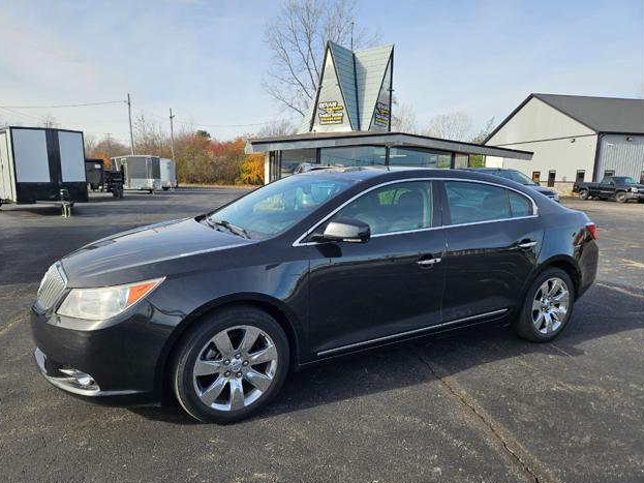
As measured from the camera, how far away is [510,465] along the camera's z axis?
2.38m

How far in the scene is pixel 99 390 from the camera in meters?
2.44

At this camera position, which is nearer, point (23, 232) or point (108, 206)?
point (23, 232)

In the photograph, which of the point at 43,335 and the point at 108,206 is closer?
the point at 43,335

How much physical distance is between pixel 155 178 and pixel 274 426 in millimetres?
33223

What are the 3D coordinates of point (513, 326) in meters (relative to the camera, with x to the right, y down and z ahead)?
(1.83, 0.81, 4.03)

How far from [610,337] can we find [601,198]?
102 feet

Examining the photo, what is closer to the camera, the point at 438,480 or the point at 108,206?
the point at 438,480

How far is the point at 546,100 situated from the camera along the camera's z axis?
1572 inches

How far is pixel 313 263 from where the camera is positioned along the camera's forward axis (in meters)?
2.86

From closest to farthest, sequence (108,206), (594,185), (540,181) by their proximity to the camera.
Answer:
(108,206) < (594,185) < (540,181)

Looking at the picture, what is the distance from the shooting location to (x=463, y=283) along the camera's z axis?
3486mm

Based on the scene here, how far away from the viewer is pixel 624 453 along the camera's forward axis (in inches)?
99.2

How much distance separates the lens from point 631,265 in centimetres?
790

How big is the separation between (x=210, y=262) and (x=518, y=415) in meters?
2.32

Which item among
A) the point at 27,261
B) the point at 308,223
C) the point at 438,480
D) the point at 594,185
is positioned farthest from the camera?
the point at 594,185

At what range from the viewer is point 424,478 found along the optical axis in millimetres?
2275

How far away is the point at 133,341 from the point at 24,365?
177 centimetres

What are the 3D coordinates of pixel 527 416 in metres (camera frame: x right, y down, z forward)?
(1.41, 1.19, 2.87)

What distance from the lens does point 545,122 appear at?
40.4 m

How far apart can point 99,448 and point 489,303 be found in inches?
122

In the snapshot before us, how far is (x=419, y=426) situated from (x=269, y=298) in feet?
4.21

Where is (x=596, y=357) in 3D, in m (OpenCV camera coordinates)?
(2.50, 1.05, 3.82)
